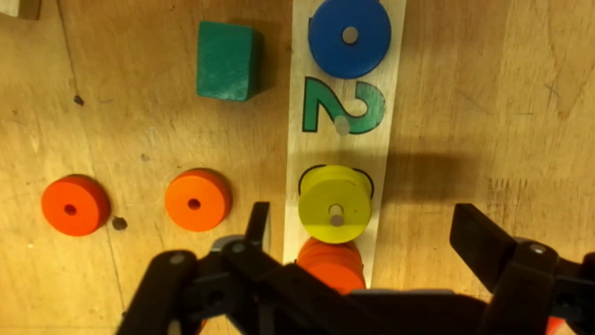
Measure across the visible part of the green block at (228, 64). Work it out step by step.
True span ~ 3.2 cm
Edge pixels: (225, 99), (232, 24)
Span in the image = sqrt((232 - 225)**2 + (99 - 24)**2) = 75 px
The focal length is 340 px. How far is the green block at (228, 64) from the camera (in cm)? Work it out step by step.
Depth = focal length * true span / span in the image = 340 * 3.2 / 75 = 14.5 cm
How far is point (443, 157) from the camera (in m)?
0.190
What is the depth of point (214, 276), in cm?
11.0
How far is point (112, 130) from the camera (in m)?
0.195
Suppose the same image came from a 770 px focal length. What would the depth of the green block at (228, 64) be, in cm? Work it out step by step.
Depth = focal length * true span / span in the image = 770 * 3.2 / 75 = 32.9 cm
